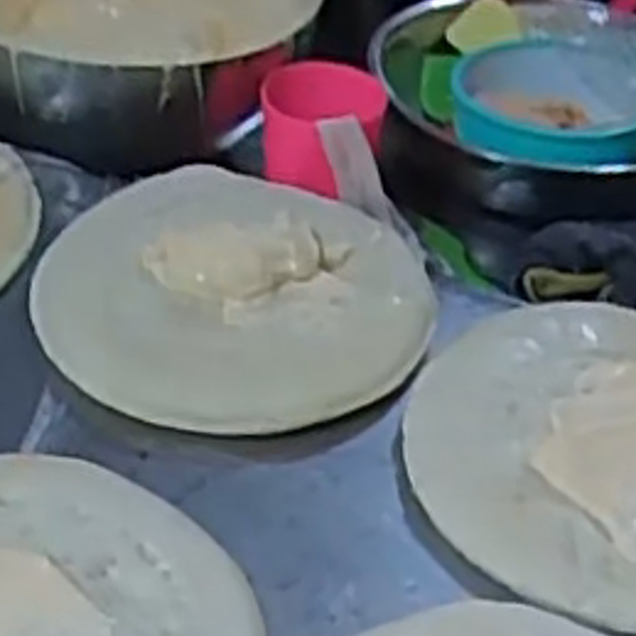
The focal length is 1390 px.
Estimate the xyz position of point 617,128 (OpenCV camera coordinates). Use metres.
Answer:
(0.192, -0.120, 0.908)

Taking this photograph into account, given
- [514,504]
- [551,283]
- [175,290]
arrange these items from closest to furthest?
[514,504] → [175,290] → [551,283]

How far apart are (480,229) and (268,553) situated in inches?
16.13

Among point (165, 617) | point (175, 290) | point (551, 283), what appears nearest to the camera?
point (165, 617)

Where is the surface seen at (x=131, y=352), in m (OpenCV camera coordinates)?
(-0.093, 0.017, 0.690)

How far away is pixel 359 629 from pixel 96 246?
0.268 m

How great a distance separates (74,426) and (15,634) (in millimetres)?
152

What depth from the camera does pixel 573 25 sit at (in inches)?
40.02

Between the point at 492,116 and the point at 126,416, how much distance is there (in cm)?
36.6

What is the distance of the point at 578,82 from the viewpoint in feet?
3.203

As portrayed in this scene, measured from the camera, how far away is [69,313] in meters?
0.701

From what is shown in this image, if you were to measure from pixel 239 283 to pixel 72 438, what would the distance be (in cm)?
12.5

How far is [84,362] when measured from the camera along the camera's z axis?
68.6cm

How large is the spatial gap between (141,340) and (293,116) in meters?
0.215

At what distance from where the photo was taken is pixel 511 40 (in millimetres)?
1007

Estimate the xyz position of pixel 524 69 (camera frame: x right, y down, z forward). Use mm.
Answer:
(141, -168, 971)

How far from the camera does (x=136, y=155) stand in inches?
34.54

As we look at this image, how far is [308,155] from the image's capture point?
0.861 meters

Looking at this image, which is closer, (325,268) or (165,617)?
(165,617)

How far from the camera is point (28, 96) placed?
2.772ft

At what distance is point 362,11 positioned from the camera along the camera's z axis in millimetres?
1150

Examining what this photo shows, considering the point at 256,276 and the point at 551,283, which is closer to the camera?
the point at 256,276

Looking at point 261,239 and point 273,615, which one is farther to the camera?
point 261,239
